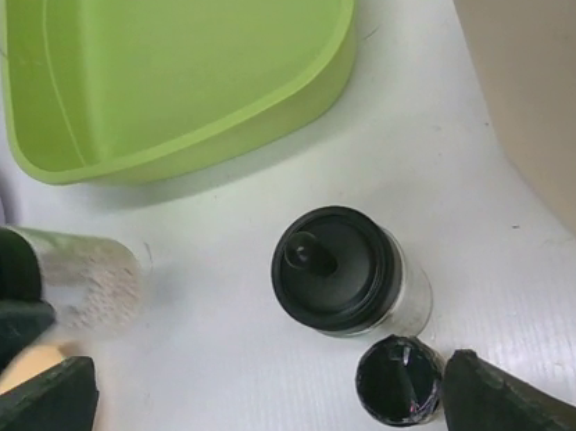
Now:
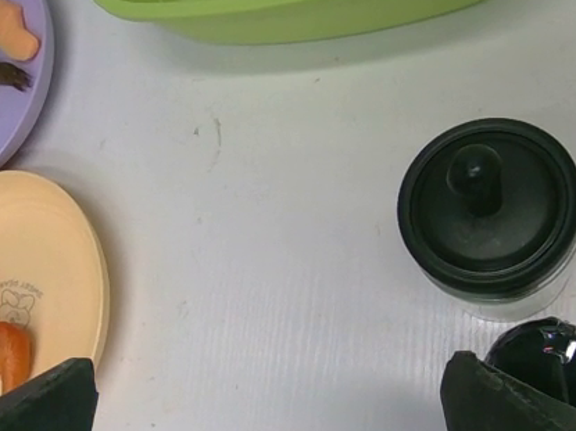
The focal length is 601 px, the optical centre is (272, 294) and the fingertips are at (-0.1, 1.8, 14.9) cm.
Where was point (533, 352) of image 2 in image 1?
[383, 362]
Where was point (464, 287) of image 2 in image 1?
[331, 328]
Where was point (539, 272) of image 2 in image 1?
[376, 304]
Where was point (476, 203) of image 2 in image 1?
[314, 268]
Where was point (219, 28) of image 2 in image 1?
[132, 177]
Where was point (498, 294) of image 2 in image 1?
[355, 327]
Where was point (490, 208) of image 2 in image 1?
[328, 269]
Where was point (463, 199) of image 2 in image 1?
[303, 269]
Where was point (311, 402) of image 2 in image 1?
out of view
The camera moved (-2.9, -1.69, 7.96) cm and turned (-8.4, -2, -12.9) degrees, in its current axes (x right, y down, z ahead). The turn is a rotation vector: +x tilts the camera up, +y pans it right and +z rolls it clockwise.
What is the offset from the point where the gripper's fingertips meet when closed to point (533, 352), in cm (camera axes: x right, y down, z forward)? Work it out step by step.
In image 1: (383, 362)
Lens distortion: small
Corrected for the turn = (383, 362) rotated by (8.4, 2, 12.9) degrees = (395, 300)
Disparity in x = 395 − 533 = -138 px
Pixels from centre = 395 − 272 = 123 px
Depth = (focal length × move right − pixels from centre × move ahead) / disparity = (601 × (-2.9) − 123 × 7.96) / (-138) = (-1742.9 − 979.08) / (-138) = -2721.98 / (-138) = 19.7 cm
Right of the camera = (x − centre x) × depth / focal length = (533 − 272) × 19.7 / 601 = 8.6 cm
Down from the camera = (y − centre y) × depth / focal length = (352 − 294) × 19.7 / 601 = 1.9 cm
Offset = (right, down, depth) − fingertips = (8.6, 1.9, 19.7) − (-0.1, 1.8, 14.9) = (8.7, 0.1, 4.8) cm
Between the fingers? no
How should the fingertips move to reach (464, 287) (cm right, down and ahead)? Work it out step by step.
In image 1: (331, 328)
Lens distortion: small
Corrected for the turn = (331, 328) rotated by (8.4, 2, 12.9) degrees = (353, 255)
Disparity in x = 353 − 464 = -111 px
Pixels from centre = 353 − 272 = 81 px
Depth = (focal length × move right − pixels from centre × move ahead) / disparity = (601 × (-2.9) − 81 × 7.96) / (-111) = (-1742.9 − 644.76) / (-111) = -2387.66 / (-111) = 21.5 cm
Right of the camera = (x − centre x) × depth / focal length = (464 − 272) × 21.5 / 601 = 6.9 cm
Down from the camera = (y − centre y) × depth / focal length = (287 − 294) × 21.5 / 601 = -0.3 cm
Offset = (right, down, depth) − fingertips = (6.9, -0.3, 21.5) − (-0.1, 1.8, 14.9) = (7.0, -2.1, 6.6) cm
Between the fingers? no
